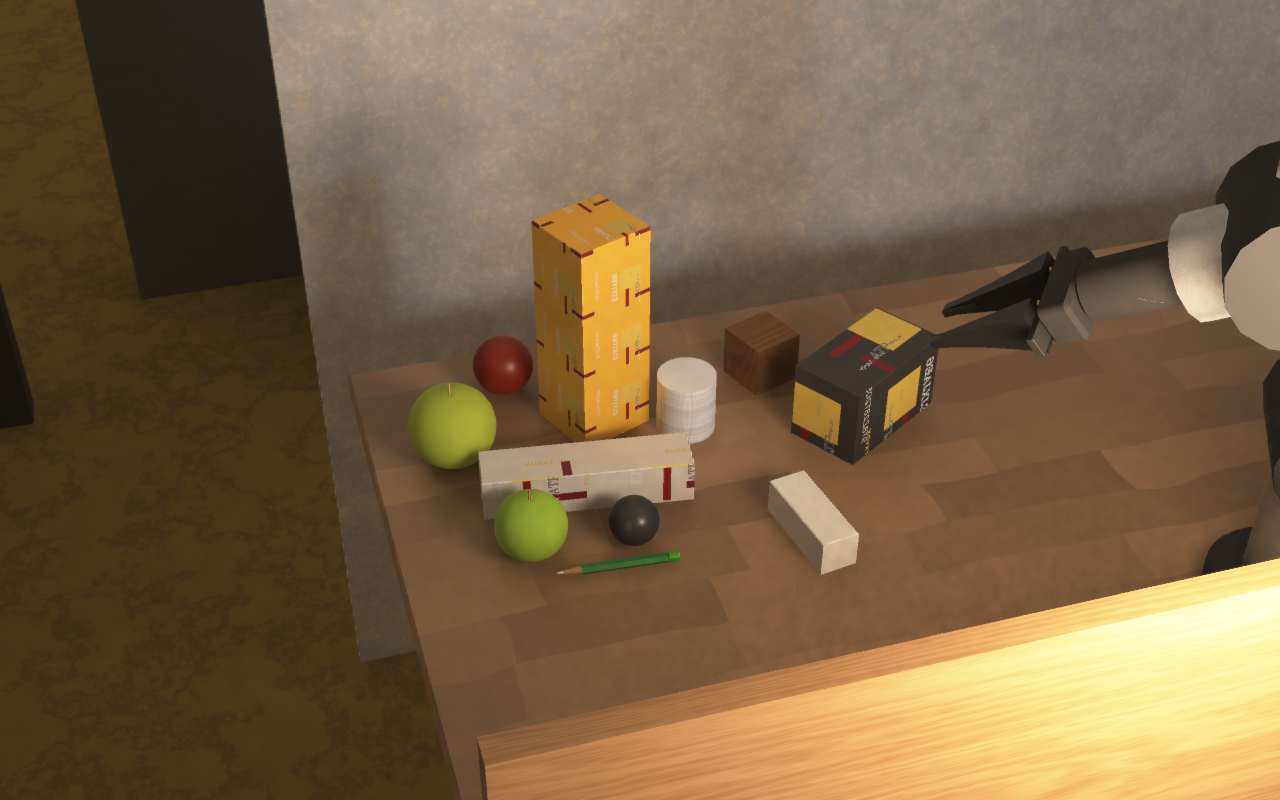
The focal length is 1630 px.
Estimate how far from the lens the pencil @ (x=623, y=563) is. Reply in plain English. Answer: That's 1.34m.
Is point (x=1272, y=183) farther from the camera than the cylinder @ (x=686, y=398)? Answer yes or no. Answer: no
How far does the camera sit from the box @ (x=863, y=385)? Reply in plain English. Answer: Estimated at 1.42m.
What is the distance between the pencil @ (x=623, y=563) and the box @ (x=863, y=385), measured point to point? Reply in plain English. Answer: About 0.27m.
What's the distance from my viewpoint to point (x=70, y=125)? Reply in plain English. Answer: The camera is 3.51m from point (x=70, y=125).
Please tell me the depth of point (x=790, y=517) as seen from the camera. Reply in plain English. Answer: The camera is 1.37m from point (x=790, y=517).
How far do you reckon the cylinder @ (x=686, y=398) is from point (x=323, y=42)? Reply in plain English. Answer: They're about 0.59m apart.
